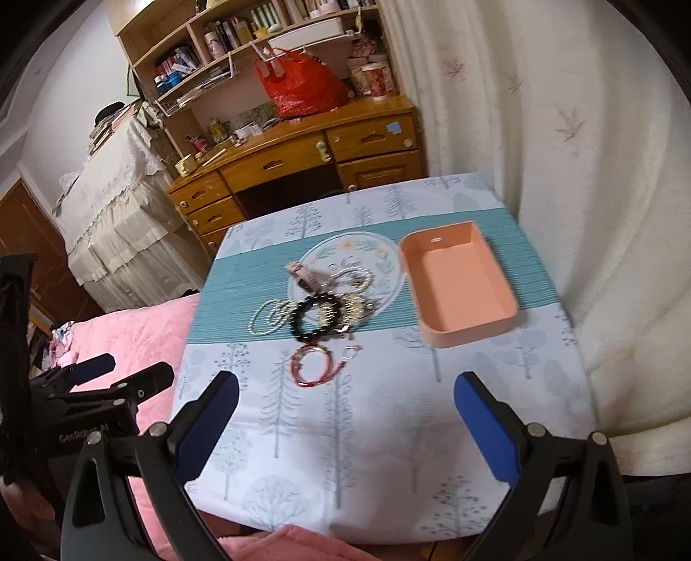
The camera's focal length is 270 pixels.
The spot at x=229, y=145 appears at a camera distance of 108.2 centimetres.
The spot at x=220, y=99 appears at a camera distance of 107.9 centimetres.
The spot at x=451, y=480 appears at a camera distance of 22.7 centimetres.
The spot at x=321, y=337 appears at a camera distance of 38.7 centimetres.
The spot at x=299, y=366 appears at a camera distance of 36.9 centimetres.
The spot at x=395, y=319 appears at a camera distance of 37.3 centimetres.
